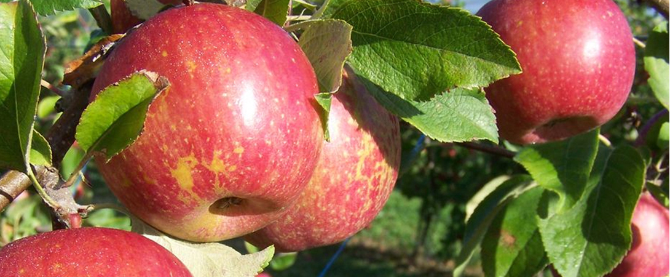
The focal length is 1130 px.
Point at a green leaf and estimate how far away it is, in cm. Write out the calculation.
Position in the image: (444, 114)
Edge pixels: (359, 79), (495, 125)
Size in the image = sqrt((495 - 359)^2 + (125 - 79)^2) = 144 px
True size: about 5.1 cm
Distance from the camera = focal length * true size / size in the image = 1130 * 5.1 / 144 = 40.0 cm
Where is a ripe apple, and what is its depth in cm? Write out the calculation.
Position in the image: (215, 122)
Edge pixels: (207, 240), (225, 5)
Size in the image = sqrt((225 - 207)^2 + (240 - 5)^2) = 236 px
True size: about 7.0 cm
Distance from the camera = focal length * true size / size in the image = 1130 * 7.0 / 236 = 33.5 cm
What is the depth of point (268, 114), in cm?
33.4
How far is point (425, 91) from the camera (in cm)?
36.8
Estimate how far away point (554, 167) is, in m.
0.498
